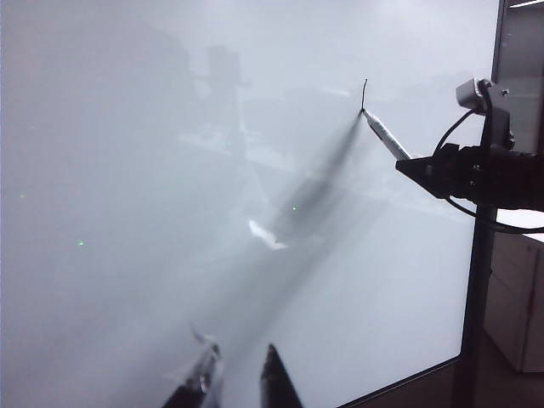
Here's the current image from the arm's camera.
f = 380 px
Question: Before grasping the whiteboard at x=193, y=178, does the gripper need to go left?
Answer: Yes

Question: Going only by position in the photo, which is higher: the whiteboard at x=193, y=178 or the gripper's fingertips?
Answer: The whiteboard at x=193, y=178

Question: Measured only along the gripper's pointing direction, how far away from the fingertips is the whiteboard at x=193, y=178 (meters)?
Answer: 0.338

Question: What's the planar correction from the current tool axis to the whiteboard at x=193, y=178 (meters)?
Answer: left 0.093 and down 0.108

